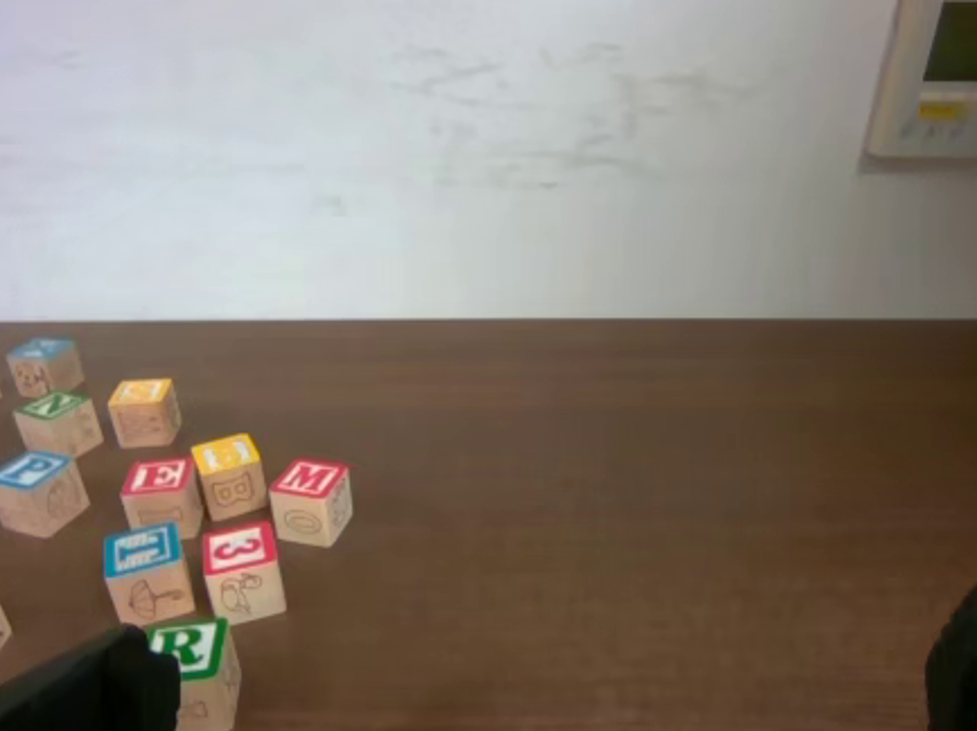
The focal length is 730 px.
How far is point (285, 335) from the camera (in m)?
0.599
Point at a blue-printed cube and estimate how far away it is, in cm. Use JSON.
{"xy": [32, 486], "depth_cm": 36.2}
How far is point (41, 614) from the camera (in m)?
0.327
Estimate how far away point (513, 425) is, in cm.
48.2
